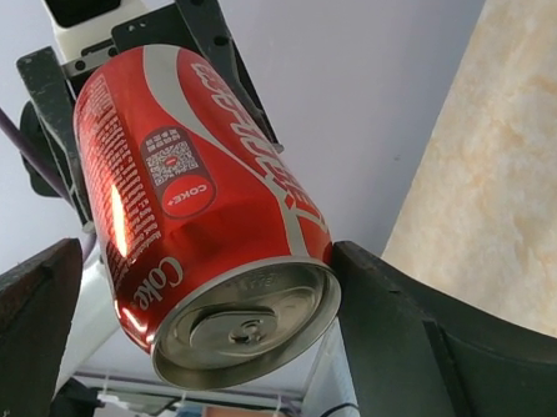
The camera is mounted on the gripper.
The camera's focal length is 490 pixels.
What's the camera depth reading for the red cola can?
about 0.114 meters

